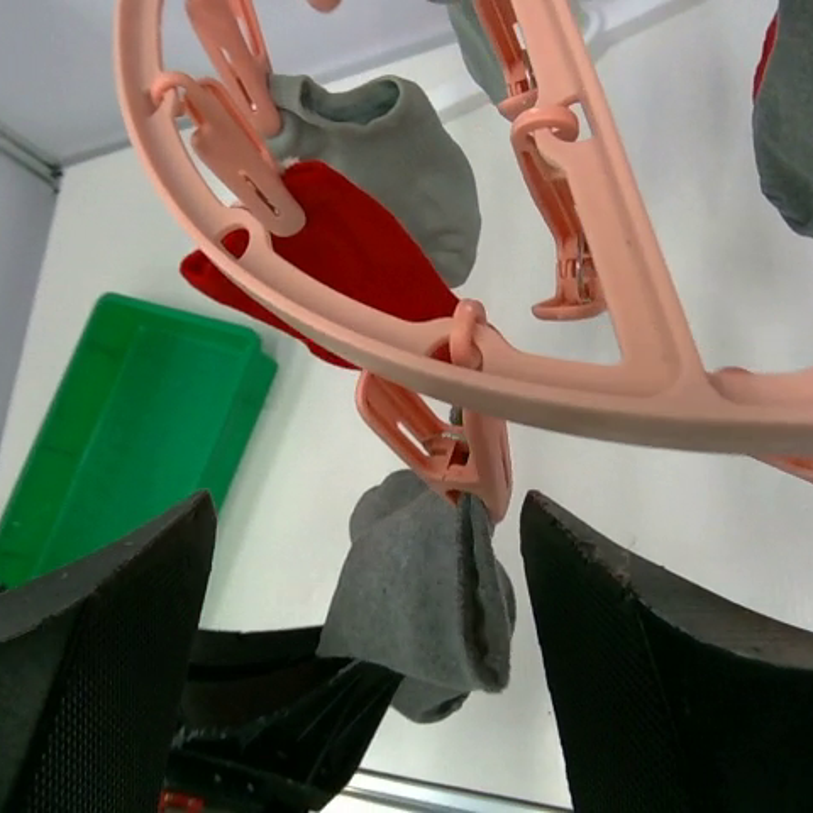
Which way, leftward or rightward in the camera's view, must the sock @ [424, 605] be slid to knock into the pink clip @ [229, 55]? Return JSON.
=> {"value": "leftward"}
To move the pink clip @ [229, 55] toward the frame edge it is already nearest, should the wrist yaw right or left? Return JSON.
=> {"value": "right"}
